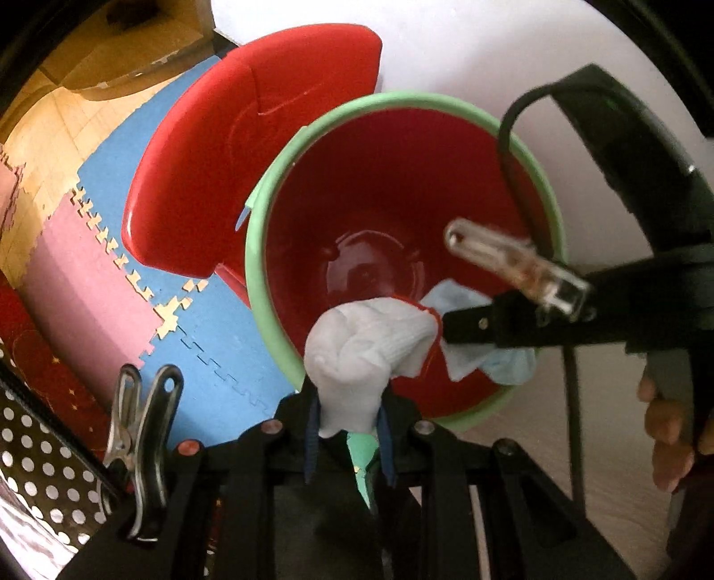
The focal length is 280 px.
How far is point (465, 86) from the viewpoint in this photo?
0.221m

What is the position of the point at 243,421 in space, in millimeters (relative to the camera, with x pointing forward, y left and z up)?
(641, 281, -306)

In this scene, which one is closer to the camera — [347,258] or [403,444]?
[403,444]

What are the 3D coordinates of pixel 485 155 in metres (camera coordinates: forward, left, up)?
(0.190, -0.117, 0.130)

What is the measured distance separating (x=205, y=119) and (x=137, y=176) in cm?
5.7

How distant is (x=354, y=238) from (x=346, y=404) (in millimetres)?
292

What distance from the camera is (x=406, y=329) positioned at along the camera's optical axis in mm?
114

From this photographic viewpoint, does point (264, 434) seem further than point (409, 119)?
No

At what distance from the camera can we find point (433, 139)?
0.649ft

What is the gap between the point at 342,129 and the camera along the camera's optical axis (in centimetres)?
16.9

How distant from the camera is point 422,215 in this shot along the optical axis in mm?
320

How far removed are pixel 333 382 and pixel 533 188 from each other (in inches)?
8.54

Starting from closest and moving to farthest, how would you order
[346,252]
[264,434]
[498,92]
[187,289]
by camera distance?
[264,434] → [498,92] → [346,252] → [187,289]

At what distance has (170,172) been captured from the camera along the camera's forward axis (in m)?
0.131

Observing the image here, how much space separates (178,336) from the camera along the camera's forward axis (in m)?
0.564

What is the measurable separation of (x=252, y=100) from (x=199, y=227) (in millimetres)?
110

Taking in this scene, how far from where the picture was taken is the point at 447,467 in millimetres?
62

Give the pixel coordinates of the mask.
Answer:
(500, 366)
